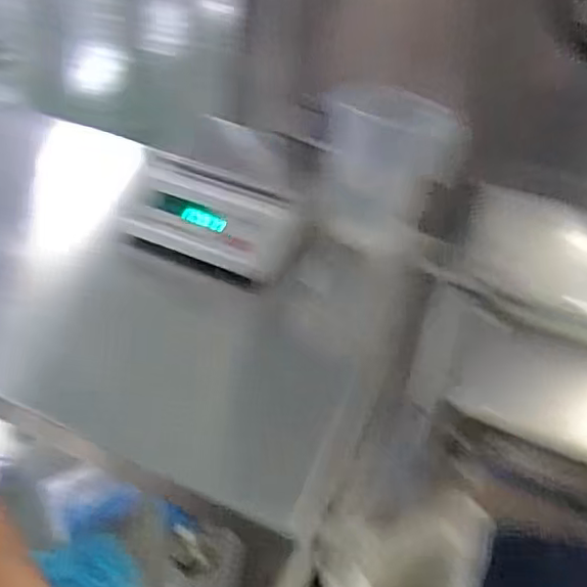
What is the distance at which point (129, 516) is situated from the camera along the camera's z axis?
101.2 cm

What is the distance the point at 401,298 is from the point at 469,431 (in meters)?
0.20

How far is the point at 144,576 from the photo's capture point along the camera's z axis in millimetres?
989

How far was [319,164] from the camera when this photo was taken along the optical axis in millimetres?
868

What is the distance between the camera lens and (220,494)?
886 mm

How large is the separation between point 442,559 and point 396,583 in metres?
0.07

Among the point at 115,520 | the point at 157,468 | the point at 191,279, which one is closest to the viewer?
the point at 191,279

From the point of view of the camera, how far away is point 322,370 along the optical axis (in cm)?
79.1

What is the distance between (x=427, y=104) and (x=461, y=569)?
2.060ft

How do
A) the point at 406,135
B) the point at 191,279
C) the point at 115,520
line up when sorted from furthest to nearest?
the point at 115,520, the point at 406,135, the point at 191,279

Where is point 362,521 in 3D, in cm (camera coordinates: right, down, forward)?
(9.8, 32.9, 93.2)

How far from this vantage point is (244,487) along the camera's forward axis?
0.88 metres

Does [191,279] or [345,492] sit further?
[345,492]

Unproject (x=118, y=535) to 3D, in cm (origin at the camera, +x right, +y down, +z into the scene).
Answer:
(-28.7, 39.4, 100.9)

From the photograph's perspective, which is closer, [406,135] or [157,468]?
[406,135]

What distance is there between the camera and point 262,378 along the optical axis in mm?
806

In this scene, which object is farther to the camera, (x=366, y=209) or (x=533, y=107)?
(x=366, y=209)

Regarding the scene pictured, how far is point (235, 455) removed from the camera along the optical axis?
861 mm

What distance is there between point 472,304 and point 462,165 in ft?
0.55

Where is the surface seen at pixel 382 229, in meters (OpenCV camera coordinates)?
(0.117, -0.086, 0.857)

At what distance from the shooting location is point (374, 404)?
913 millimetres

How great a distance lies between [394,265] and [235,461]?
1.131ft

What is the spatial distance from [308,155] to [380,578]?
1.976ft
